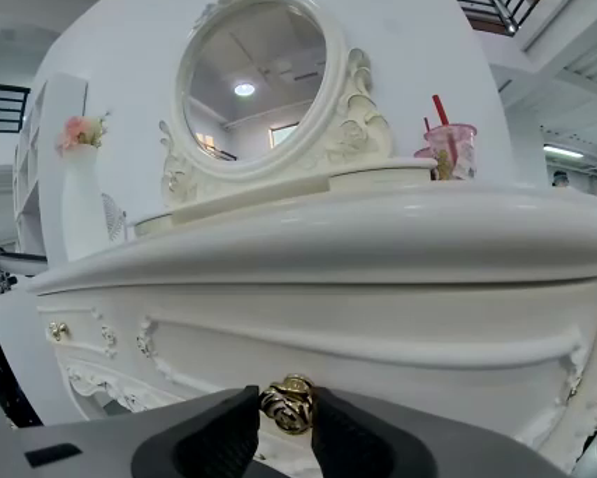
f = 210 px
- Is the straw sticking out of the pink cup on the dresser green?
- No, the straw in the pink cup is red.
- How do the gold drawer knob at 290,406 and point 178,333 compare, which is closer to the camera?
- the gold drawer knob at 290,406
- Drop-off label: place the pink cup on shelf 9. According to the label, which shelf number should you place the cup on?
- Shelf 9
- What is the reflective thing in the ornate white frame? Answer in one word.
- Mirror
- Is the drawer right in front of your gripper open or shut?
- The drawer is shut.
